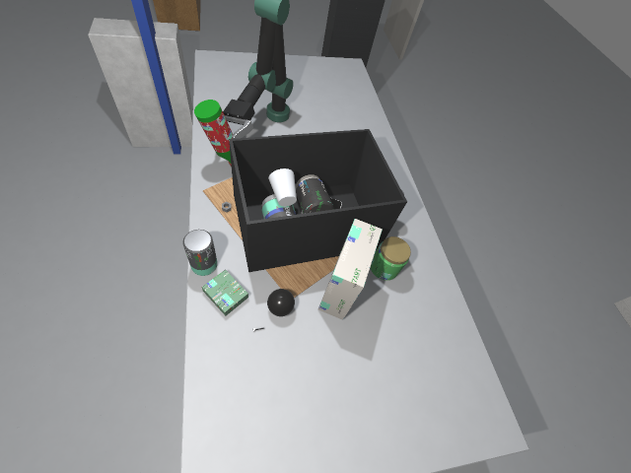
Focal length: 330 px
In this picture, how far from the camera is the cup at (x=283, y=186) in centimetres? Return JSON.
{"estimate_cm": 86.0}
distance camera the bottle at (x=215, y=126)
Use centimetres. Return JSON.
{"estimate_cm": 88.3}
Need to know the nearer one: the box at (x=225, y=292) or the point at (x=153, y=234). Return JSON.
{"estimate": "box at (x=225, y=292)"}
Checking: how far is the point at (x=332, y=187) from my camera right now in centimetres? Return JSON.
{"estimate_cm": 107.6}
